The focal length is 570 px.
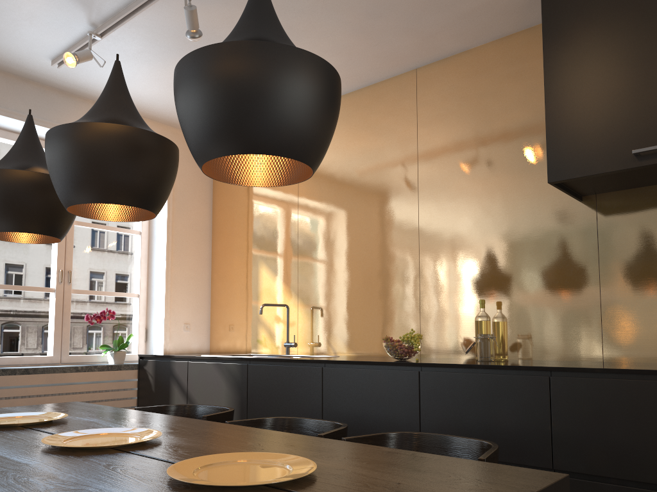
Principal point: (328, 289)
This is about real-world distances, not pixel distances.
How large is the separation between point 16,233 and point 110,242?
51.1 meters

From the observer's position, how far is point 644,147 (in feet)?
7.86

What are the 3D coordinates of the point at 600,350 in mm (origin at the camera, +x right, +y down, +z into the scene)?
(1390, 318, 2895)

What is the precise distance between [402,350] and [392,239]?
3.28 ft

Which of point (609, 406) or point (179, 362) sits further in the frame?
point (179, 362)

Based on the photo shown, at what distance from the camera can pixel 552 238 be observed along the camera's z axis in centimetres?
309

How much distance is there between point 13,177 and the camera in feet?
6.96

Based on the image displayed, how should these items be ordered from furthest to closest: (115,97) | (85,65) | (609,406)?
(85,65), (609,406), (115,97)

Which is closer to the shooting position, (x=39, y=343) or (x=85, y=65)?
(x=85, y=65)

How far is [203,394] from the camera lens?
12.7 feet

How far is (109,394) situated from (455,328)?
8.50 feet

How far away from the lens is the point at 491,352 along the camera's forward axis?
2.98 meters

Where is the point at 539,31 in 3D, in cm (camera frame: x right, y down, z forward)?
(120, -146, 322)

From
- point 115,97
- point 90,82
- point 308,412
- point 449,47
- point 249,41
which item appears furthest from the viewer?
point 90,82

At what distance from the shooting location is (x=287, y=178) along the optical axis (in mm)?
1532

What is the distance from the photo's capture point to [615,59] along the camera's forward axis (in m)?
2.49

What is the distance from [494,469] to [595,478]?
109 centimetres

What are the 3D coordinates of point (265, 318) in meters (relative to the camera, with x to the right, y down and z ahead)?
(-0.50, 0.24, 4.53)

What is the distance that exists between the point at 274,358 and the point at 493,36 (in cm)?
232

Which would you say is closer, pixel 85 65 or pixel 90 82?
pixel 85 65

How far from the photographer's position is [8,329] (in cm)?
4521

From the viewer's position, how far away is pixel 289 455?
150cm

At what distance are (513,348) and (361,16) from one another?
6.70 feet
